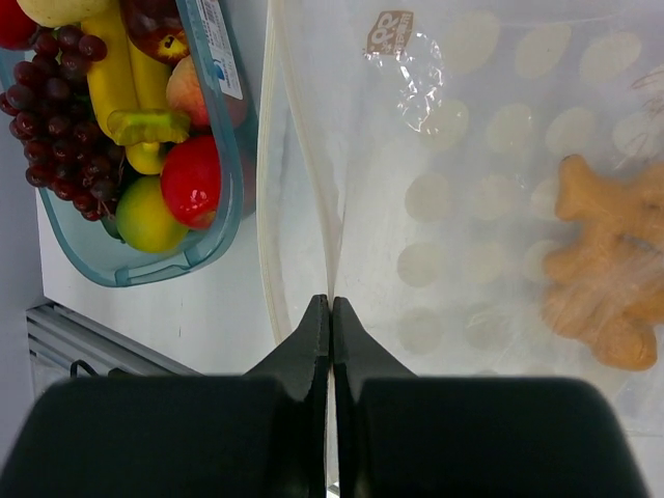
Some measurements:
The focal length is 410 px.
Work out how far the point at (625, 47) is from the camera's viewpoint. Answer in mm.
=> ~237 mm
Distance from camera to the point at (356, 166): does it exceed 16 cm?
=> yes
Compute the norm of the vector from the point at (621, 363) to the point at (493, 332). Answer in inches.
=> ~3.2 in
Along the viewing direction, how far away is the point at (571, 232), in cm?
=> ~26.9 cm
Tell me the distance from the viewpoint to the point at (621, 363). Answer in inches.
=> ~10.0 in
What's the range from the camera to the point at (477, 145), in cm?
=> ~28.4 cm
